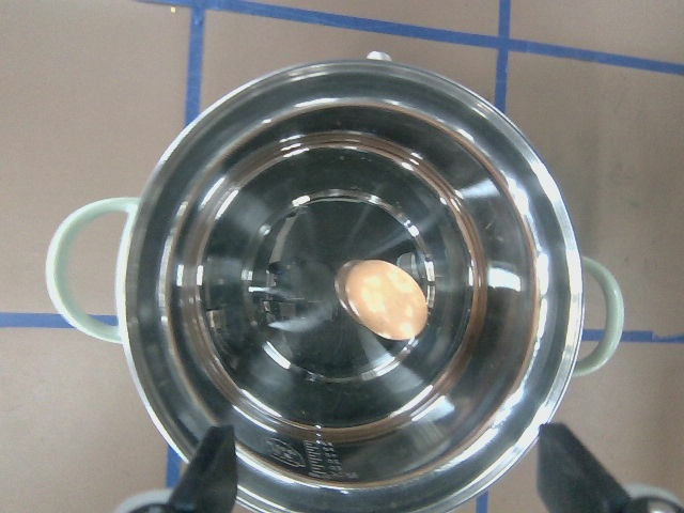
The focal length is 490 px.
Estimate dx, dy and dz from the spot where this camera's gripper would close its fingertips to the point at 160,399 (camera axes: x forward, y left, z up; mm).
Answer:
(79, 102, -11)

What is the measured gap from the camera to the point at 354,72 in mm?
238

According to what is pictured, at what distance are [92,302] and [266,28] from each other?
229mm

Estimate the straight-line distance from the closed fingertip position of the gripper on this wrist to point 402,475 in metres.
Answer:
0.12

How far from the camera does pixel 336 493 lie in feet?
0.82

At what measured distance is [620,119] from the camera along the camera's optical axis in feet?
1.34

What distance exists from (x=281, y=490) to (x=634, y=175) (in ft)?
1.20

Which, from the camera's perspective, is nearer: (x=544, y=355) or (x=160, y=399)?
(x=160, y=399)

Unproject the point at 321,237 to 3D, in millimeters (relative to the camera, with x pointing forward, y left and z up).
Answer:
(335, 17, 12)

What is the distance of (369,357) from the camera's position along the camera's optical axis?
34.3 cm

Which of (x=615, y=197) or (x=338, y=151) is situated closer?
(x=338, y=151)

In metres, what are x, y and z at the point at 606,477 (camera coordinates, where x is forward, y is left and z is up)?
(0.114, -0.060, -0.052)

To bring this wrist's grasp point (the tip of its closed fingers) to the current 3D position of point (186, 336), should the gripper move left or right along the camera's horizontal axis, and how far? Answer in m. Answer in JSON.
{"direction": "left", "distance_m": 0.102}

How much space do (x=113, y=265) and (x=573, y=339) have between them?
0.29m

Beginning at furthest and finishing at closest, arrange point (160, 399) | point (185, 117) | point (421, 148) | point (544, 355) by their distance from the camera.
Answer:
point (185, 117)
point (421, 148)
point (544, 355)
point (160, 399)

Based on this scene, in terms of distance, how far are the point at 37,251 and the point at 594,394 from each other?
1.422 ft

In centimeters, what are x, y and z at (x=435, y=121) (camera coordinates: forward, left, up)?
(25.6, -4.6, 7.0)

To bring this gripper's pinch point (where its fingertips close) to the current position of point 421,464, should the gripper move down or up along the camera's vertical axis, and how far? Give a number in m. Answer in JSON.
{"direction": "down", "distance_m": 0.054}

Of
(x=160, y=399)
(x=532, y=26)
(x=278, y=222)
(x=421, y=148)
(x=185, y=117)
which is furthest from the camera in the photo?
(x=532, y=26)

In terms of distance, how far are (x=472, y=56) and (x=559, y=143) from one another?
9.9 centimetres

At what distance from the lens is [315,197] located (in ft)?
1.07

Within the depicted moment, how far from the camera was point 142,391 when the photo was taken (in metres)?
0.23

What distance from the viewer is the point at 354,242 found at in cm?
33.9

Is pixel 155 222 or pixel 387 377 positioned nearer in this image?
pixel 155 222

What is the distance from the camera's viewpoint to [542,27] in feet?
1.30

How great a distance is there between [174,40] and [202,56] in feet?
0.07

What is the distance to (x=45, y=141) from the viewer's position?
0.33 meters
